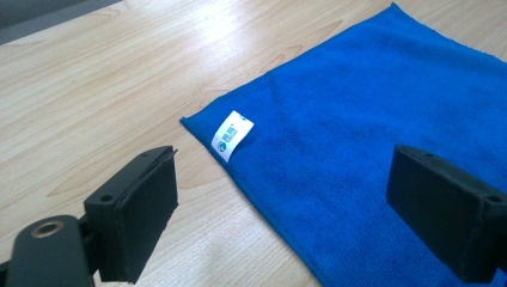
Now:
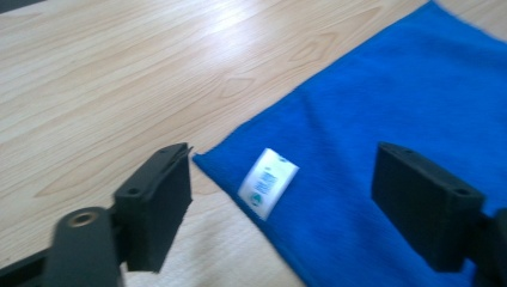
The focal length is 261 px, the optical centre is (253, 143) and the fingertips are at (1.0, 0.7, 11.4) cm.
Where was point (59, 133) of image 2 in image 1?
[64, 143]
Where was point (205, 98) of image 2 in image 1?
[187, 108]
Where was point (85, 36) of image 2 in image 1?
[82, 59]
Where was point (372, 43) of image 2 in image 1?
[336, 39]
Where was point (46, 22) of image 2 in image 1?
[48, 48]
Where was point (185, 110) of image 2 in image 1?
[170, 119]
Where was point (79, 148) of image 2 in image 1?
[82, 155]
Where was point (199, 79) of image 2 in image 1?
[181, 92]
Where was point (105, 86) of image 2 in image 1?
[102, 102]
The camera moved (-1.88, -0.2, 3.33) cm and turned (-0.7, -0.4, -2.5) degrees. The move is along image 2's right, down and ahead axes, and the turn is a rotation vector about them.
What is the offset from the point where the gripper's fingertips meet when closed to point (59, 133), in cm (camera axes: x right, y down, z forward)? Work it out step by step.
Same point in image 1: (64, 143)
Lens distortion: small
Without the rotation = (64, 143) rotated by (0.7, 0.4, 2.5) degrees = (67, 132)
Parallax in x = 67 - 59 = 8 px, too small to triangulate
Depth by eye: about 16.7 cm
Right of the camera: about -12.6 cm
Down from the camera: about -0.7 cm
From the fingertips = (right, down, depth) - fingertips = (-12.6, -0.7, 16.7) - (1.0, 0.7, 11.4) = (-13.6, -1.4, 5.3) cm
Between the fingers? no
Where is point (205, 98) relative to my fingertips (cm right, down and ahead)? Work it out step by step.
Same point in image 1: (187, 108)
Lens distortion: small
Without the rotation = (187, 108) rotated by (0.7, 0.4, 2.5) degrees = (190, 102)
Parallax in x = 190 - 205 = -15 px
Pixels from centre = 190 - 253 = -63 px
Depth = (focal length * move right - pixels from centre * move ahead) / parallax = (261 * (-1.88) - (-63) * 3.33) / (-15) = (-490.68 - (-209.79)) / (-15) = -280.89 / (-15) = 18.7 cm
Right of the camera = (x - centre x) * depth / focal length = (205 - 253) * 18.7 / 261 = -3.4 cm
Down from the camera = (y - centre y) * depth / focal length = (98 - 143) * 18.7 / 261 = -3.2 cm
From the fingertips = (right, down, depth) - fingertips = (-3.4, -3.2, 18.7) - (1.0, 0.7, 11.4) = (-4.4, -3.9, 7.3) cm
Between the fingers? no
